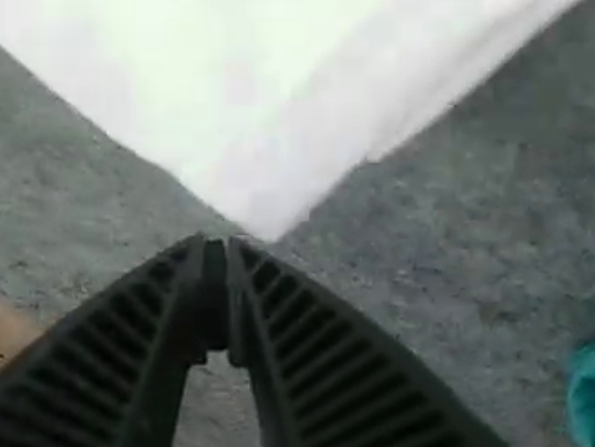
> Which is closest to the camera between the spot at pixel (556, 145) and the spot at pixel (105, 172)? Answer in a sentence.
The spot at pixel (556, 145) is closer.
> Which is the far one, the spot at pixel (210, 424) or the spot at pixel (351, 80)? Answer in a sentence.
That's the spot at pixel (210, 424).
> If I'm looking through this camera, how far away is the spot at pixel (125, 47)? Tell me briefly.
16.0 cm from the camera.
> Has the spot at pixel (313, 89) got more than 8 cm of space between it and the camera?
Yep
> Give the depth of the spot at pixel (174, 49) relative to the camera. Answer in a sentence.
It's roughly 15.8 cm from the lens.
